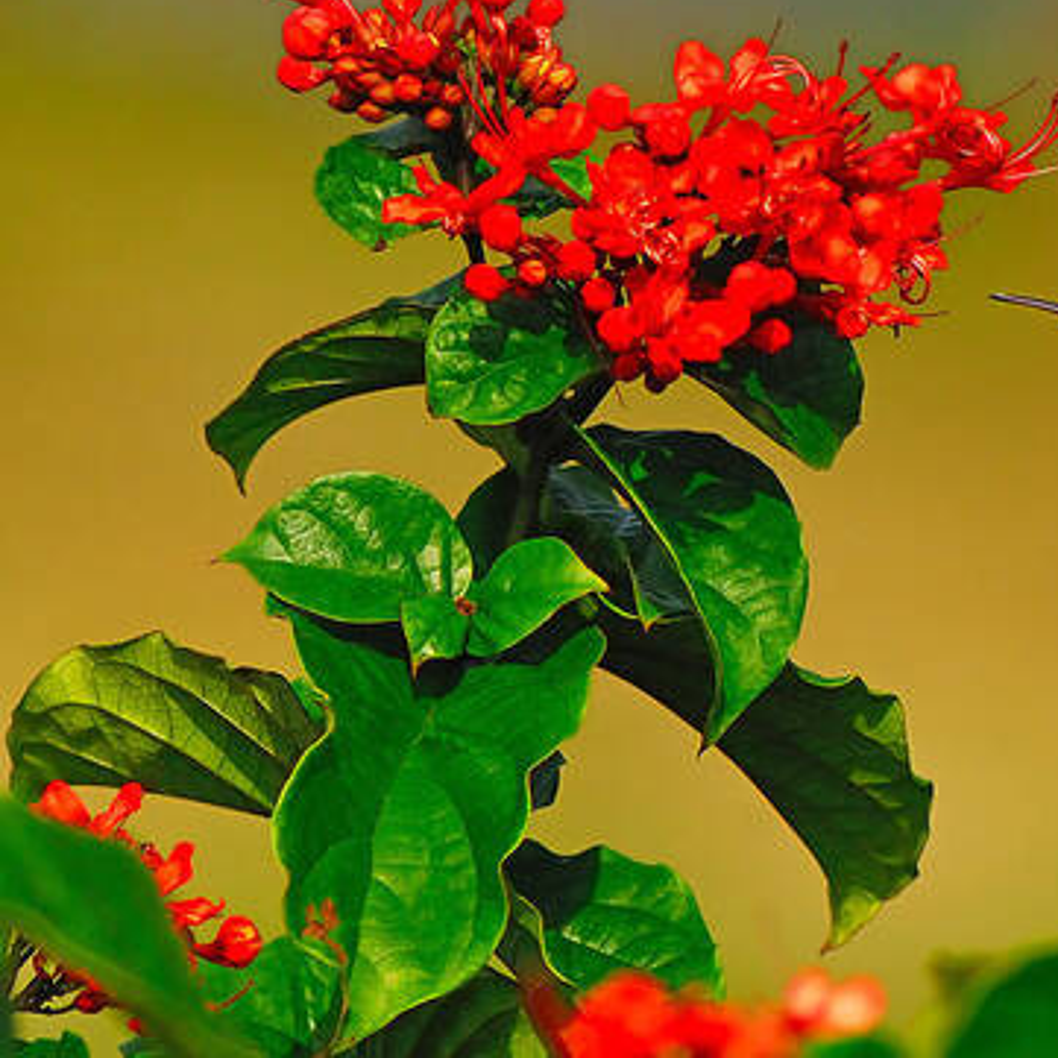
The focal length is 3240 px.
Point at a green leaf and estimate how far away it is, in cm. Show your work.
Location: (420, 801)
Edge pixels: (344, 1036), (464, 660)
Span in the image = sqrt((464 - 344)^2 + (1036 - 660)^2) = 395 px
Physical span: about 6.4 cm
Distance from the camera = focal length * physical span / span in the image = 3240 * 6.4 / 395 = 52.5 cm
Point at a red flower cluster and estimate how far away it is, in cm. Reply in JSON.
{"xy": [663, 177], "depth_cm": 54.4}
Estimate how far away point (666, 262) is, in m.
0.541
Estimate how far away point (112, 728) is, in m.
0.580
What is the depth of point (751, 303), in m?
0.544
